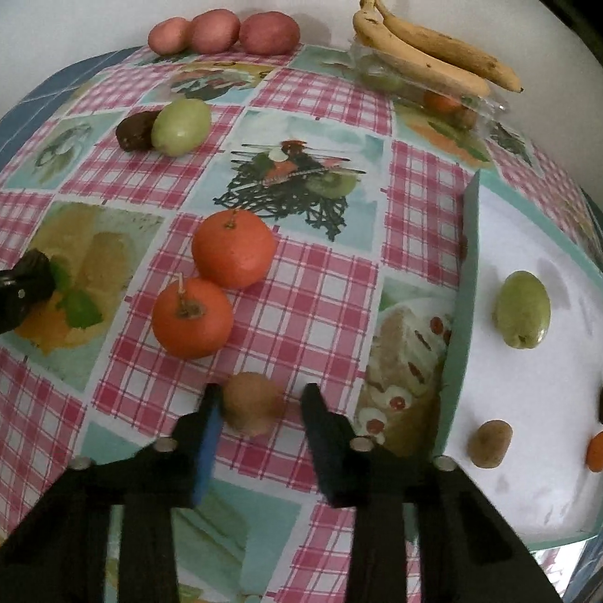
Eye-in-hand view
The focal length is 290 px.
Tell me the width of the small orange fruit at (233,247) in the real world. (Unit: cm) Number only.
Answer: 3.8
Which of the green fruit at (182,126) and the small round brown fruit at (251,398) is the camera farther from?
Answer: green fruit
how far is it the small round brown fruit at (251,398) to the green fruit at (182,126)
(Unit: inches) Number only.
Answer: 6.9
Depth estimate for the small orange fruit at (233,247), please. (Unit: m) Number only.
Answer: 0.120
